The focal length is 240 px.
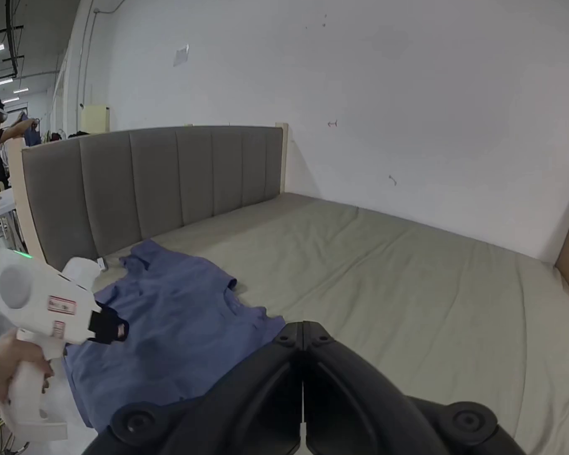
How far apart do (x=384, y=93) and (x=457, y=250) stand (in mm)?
734

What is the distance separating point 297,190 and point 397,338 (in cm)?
101.8

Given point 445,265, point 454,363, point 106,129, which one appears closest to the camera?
point 454,363

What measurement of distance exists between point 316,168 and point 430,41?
33.45 inches

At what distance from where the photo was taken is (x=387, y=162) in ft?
3.228

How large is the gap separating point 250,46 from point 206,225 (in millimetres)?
1134

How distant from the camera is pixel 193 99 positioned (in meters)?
1.546

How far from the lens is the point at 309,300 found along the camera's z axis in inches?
18.97

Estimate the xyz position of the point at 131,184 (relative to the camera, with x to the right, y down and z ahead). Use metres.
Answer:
(-0.461, -0.129, 0.614)

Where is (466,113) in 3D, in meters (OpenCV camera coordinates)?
(0.745, -0.479, 0.714)

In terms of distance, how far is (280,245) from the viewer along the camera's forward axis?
70.2 cm

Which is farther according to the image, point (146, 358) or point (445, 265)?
point (445, 265)

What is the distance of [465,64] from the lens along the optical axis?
2.074 ft

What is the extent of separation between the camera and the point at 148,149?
628mm

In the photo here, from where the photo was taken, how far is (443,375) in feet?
0.933

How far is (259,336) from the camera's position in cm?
37.5

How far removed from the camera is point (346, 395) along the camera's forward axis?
0.059m

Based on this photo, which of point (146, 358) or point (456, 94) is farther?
point (456, 94)

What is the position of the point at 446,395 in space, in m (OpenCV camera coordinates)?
(0.245, 0.263, 0.248)

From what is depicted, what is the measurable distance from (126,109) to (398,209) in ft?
10.058

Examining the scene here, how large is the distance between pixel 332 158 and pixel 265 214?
46.0cm

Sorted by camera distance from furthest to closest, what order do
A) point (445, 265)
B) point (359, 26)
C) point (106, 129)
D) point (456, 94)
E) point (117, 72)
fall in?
point (106, 129), point (117, 72), point (359, 26), point (456, 94), point (445, 265)

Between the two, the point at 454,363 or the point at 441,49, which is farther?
the point at 441,49
